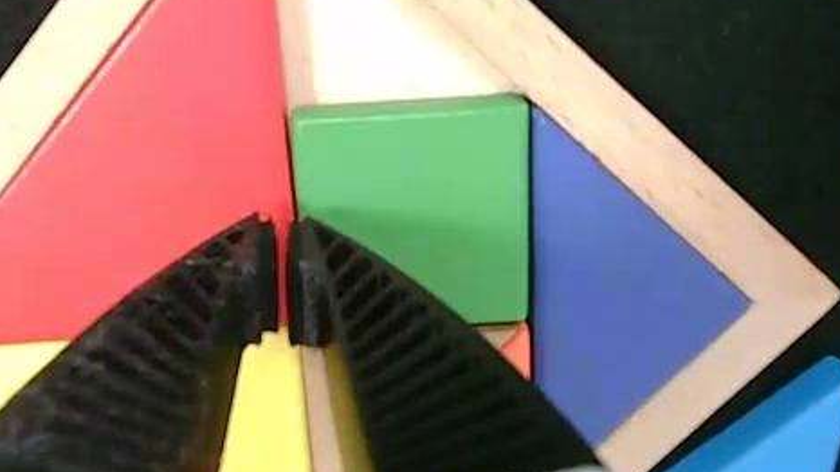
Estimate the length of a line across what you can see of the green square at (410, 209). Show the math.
True span ≈ 3.6 cm
Edges: (298, 209), (529, 209)
Span in the image = 529 − 298 = 231 px
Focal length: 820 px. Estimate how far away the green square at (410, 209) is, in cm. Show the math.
Depth = focal length × true span / span in the image = 820 × 3.6 / 231 = 12.8 cm
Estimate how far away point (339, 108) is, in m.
0.129
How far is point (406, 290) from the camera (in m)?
0.111
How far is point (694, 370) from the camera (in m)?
0.137
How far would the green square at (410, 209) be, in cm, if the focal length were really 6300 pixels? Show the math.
Depth = focal length × true span / span in the image = 6300 × 3.6 / 231 = 98.2 cm
